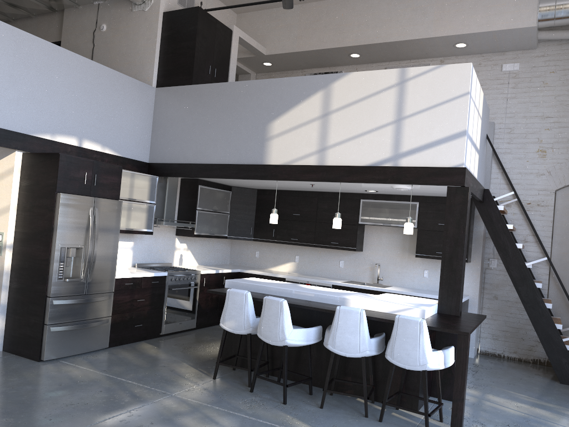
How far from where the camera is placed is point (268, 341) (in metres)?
4.65

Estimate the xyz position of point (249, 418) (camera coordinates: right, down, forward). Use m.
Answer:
(-0.29, 1.64, 4.08)

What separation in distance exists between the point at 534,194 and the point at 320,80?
3716 millimetres

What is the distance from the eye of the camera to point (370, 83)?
5.64 m

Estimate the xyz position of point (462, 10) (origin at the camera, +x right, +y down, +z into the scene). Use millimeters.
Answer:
(2543, -3018, 7057)

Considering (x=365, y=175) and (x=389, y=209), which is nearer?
(x=365, y=175)

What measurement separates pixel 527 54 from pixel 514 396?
498 cm

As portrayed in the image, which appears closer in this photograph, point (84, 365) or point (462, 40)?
point (84, 365)

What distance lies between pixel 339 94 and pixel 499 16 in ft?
9.41

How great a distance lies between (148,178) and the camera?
21.9ft

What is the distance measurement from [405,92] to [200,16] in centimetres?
331

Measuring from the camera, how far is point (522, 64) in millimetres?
7407

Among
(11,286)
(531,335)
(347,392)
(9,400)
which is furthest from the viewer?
(531,335)

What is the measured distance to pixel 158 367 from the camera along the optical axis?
530 centimetres

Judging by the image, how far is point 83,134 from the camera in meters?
6.12

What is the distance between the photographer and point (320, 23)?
8.10 metres

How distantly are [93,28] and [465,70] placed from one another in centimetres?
583

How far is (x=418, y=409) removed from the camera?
461 cm

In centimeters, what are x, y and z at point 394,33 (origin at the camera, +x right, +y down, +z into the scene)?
(167, -286, 751)

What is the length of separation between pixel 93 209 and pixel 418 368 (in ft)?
12.4

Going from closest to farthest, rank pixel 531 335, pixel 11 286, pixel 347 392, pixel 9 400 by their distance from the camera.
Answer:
1. pixel 9 400
2. pixel 347 392
3. pixel 11 286
4. pixel 531 335

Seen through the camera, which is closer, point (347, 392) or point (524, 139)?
point (347, 392)

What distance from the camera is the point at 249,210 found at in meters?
8.55
